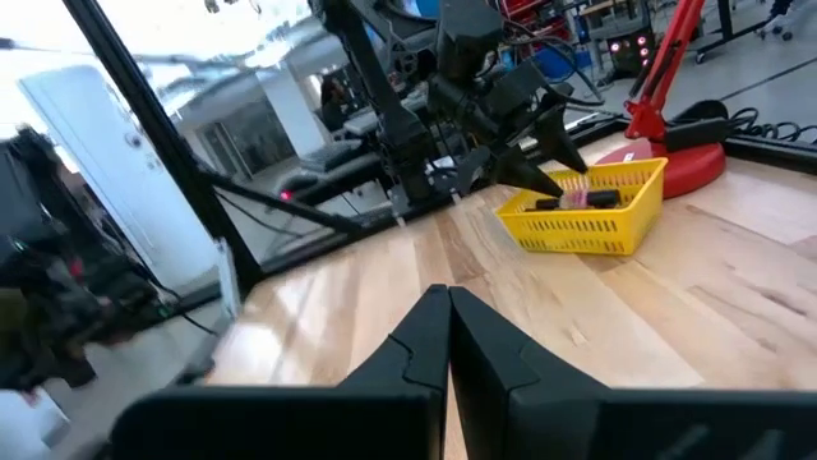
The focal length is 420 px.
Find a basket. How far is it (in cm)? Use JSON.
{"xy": [594, 230], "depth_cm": 40.3}
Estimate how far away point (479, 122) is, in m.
0.468
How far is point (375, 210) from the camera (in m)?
0.842
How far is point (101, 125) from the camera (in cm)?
336.4
